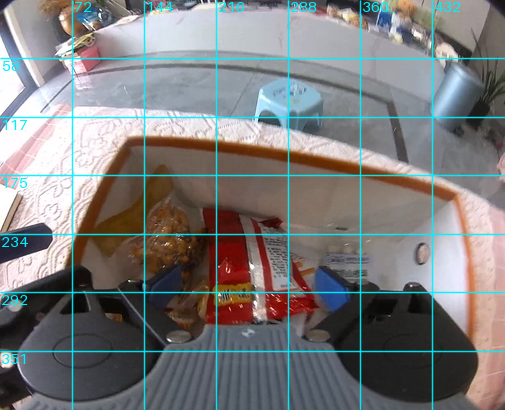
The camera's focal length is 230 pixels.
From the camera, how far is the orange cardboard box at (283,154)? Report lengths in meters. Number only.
0.148
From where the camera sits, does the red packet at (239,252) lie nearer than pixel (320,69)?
Yes.
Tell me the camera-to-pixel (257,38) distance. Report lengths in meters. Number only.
1.088
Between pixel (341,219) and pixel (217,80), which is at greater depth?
pixel (217,80)
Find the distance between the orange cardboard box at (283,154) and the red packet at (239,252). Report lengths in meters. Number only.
0.080
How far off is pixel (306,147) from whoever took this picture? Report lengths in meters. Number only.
0.282
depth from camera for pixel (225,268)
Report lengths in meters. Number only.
0.170
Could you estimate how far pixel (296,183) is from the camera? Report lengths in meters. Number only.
0.169
